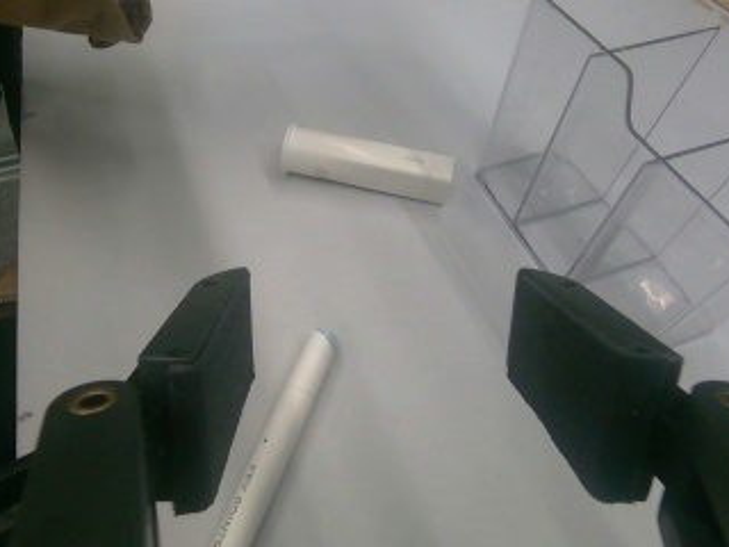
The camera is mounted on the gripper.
**If you cropped rows off the bottom of the photo one at a time, which of the white cylinder at 392,169 or the white marker at 244,511 would disappear first?**
the white marker

**If the photo were flipped upside down, which of the white marker at 244,511 or the white cylinder at 392,169 would end up nearer the top edge?**
the white marker

**Raising the minimum range of a depth filter until one of the white cylinder at 392,169 or the white marker at 244,511 is dropped, which goes first?**
the white marker

**Using a heat-style depth colormap where near is light and far is dark, would the white cylinder at 392,169 or the white marker at 244,511 be the darker patch? Answer the white marker at 244,511 or the white cylinder at 392,169.**
the white cylinder

**With the origin at the white marker at 244,511 and x increasing to the left in the image, is the white cylinder at 392,169's x coordinate positive or negative?**
negative

